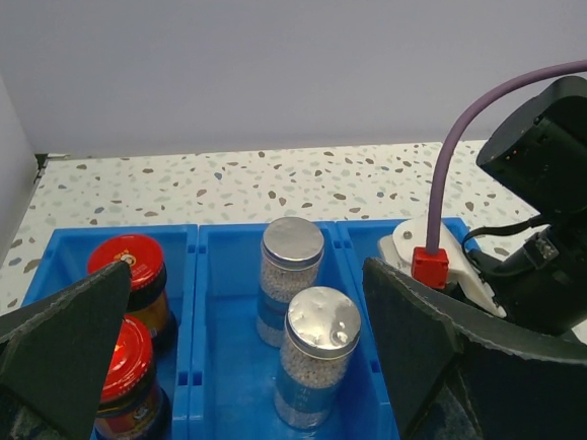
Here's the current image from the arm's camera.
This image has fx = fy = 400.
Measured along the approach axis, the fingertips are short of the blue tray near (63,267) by 14 centimetres.
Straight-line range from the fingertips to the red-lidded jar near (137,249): 25 centimetres.
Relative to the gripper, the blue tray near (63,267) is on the left.
